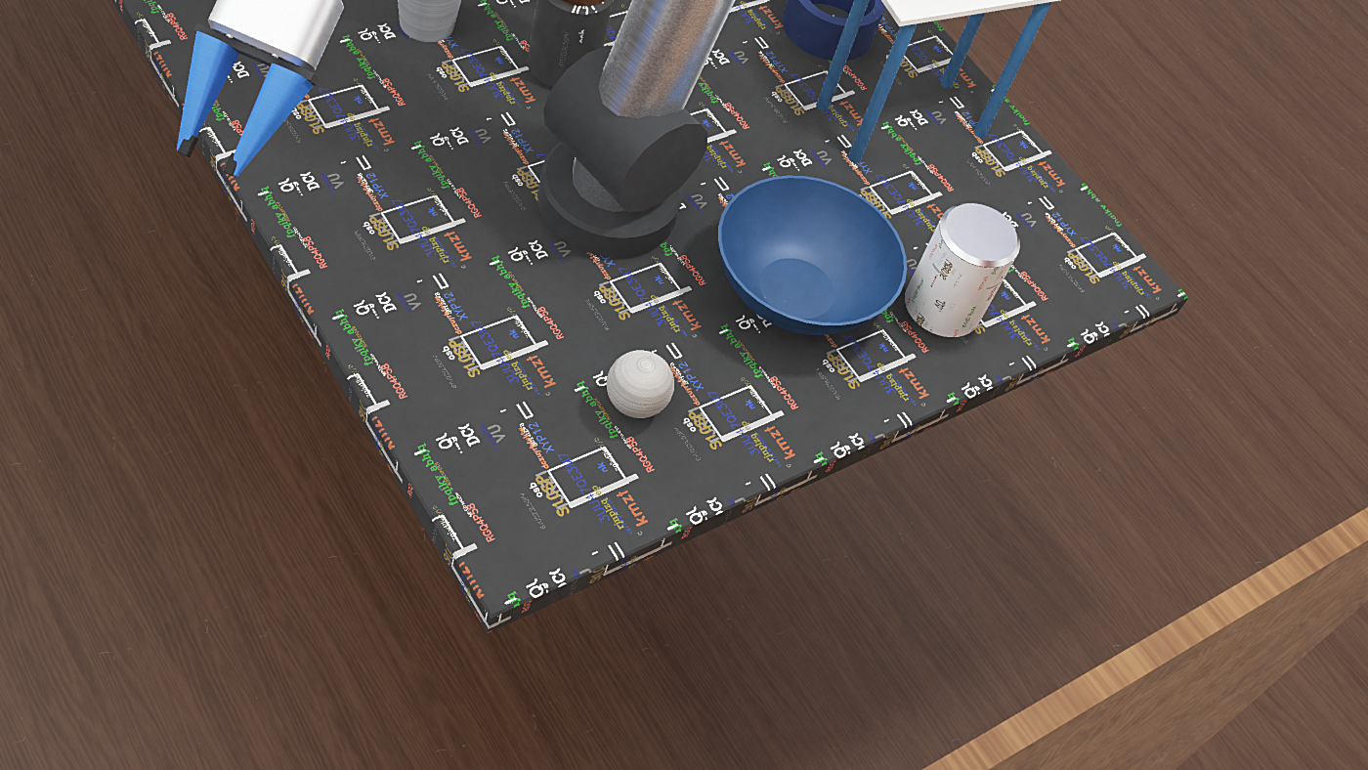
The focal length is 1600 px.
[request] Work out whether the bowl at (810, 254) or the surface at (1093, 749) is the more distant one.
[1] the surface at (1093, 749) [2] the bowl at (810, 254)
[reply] 2
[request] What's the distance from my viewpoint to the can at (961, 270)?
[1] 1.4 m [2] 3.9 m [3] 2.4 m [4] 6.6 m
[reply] 1
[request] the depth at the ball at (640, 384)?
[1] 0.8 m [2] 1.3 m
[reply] 2
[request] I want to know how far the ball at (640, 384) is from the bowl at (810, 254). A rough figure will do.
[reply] 0.3 m
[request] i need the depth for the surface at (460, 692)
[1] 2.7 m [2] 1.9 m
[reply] 2
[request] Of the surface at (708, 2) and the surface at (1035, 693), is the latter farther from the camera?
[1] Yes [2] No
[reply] 1
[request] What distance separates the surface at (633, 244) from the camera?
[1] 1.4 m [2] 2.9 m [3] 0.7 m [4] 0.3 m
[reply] 1
